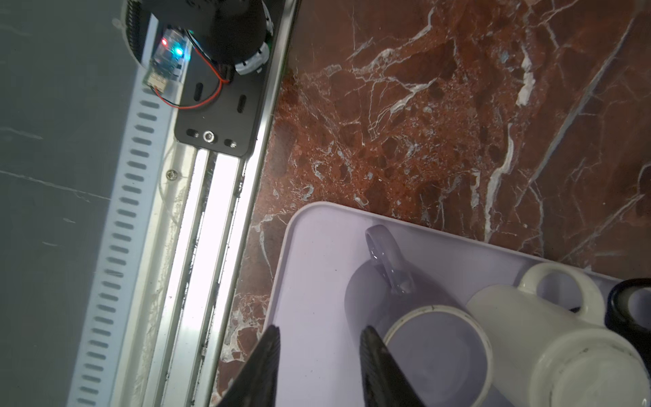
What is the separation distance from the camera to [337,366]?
0.226 meters

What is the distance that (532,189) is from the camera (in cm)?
23.0

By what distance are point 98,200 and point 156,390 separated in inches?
7.13

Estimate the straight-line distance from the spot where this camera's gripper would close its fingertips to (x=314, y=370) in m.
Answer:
0.166

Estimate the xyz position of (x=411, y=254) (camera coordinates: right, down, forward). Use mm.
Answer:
(92, 45, 224)

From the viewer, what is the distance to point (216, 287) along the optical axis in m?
0.224

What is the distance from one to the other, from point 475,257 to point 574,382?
0.098 meters

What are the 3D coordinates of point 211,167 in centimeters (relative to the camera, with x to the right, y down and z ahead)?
(-10.1, -3.4, 22.0)

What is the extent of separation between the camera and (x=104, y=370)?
22.1 cm

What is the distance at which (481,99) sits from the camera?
0.741 feet

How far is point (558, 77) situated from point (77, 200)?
47.9 centimetres

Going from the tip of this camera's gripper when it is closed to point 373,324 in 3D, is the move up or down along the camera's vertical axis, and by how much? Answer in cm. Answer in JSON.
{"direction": "down", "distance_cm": 2.4}

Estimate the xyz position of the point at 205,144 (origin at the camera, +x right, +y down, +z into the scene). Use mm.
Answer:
(-102, -52, 209)

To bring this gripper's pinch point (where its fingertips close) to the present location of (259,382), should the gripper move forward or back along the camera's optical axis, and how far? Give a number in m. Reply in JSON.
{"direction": "back", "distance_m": 0.030}

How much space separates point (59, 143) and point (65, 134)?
10 mm

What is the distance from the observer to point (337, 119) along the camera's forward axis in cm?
22.3

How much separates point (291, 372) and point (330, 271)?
0.101 m

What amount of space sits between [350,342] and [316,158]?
0.172 metres

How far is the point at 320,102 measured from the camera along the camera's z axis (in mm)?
222

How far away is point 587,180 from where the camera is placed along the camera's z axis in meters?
0.231

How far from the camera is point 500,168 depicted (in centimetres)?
22.8

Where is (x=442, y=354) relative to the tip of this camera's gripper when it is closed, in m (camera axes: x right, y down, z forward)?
(0.081, 0.039, 0.051)
